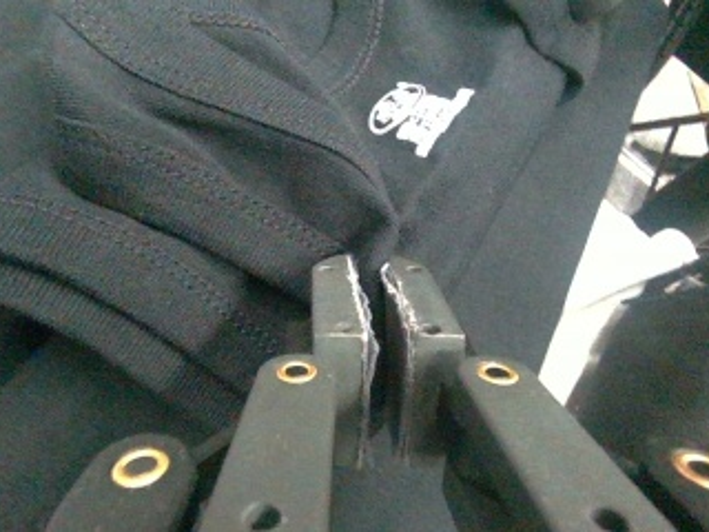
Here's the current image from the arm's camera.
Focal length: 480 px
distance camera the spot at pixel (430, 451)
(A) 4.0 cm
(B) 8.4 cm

B

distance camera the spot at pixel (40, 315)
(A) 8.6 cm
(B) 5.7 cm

A

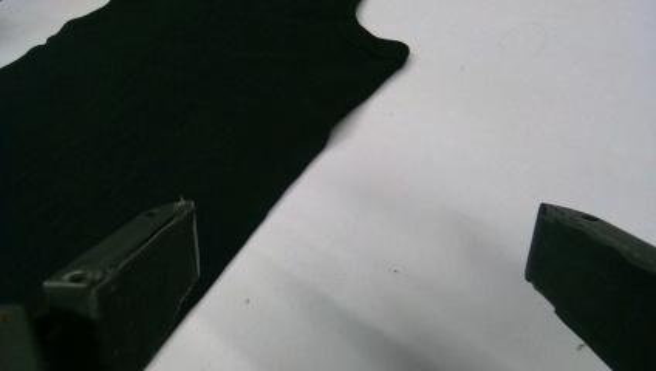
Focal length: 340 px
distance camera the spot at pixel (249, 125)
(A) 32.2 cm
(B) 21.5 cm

B

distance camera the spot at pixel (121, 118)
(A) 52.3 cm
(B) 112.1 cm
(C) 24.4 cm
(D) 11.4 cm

C

